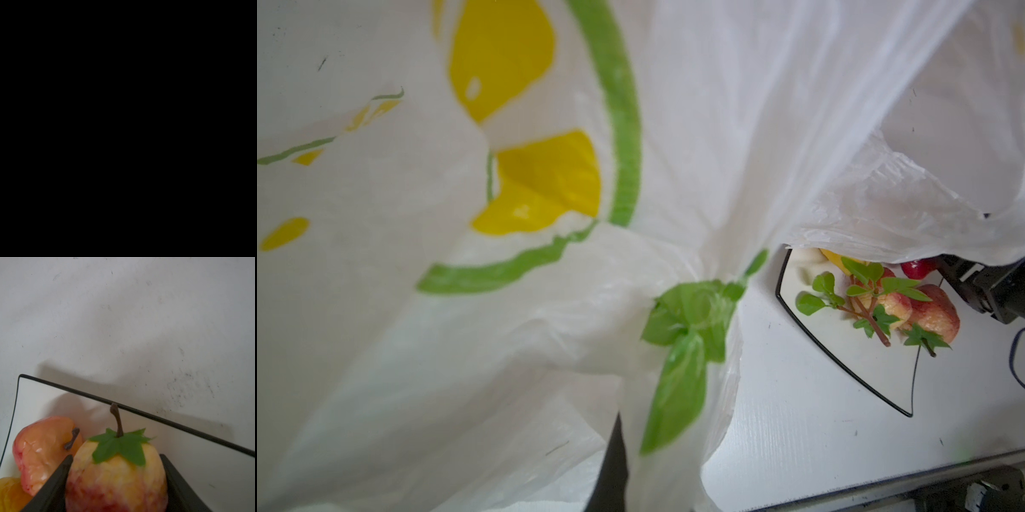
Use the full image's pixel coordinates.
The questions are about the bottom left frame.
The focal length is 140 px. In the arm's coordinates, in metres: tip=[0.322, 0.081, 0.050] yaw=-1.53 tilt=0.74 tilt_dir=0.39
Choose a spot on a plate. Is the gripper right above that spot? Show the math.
Plate: pixel (212, 469)
Going straight down, the gripper lands at: (114, 463)
Error right in the picture ~ 0.062 m
Error up in the picture ~ -0.005 m
Picture right, in the arm's axes = (cos(yaw), sin(yaw)) = (cos(-1.53), sin(-1.53)) = (0.041, -0.999)
Picture up, in the arm's axes = (-sin(yaw), cos(yaw)) = (0.999, 0.041)
Move = error right * picture right + error up * picture up = 0.062 * (0.041, -0.999) + (-0.005) * (0.999, 0.041) = (-0.002, -0.062) m
Goal = tip + move = (0.322, 0.081) + (-0.002, -0.062) = (0.320, 0.019) m
Distance to move = sqrt((-0.002)**2 + (-0.062)**2) = 0.062 m
Lined up (within 0.02 m)? 0.062 >= 0.02, so no
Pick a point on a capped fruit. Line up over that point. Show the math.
Capped fruit: pixel (116, 477)
Going straight down, the gripper lands at: (114, 463)
Error right in the picture ~ 0.010 m
Error up in the picture ~ 0.004 m
Picture right, in the arm's axes = (cos(yaw), sin(yaw)) = (cos(-1.53), sin(-1.53)) = (0.041, -0.999)
Picture up, in the arm's axes = (-sin(yaw), cos(yaw)) = (0.999, 0.041)
Move = error right * picture right + error up * picture up = 0.010 * (0.041, -0.999) + 0.004 * (0.999, 0.041) = (0.004, -0.010) m
Goal = tip + move = (0.322, 0.081) + (0.004, -0.010) = (0.326, 0.071) m
Distance to move = sqrt(0.004**2 + (-0.010)**2) = 0.011 m
Already lined up (within 0.02 m)? 0.011 < 0.02, so yes
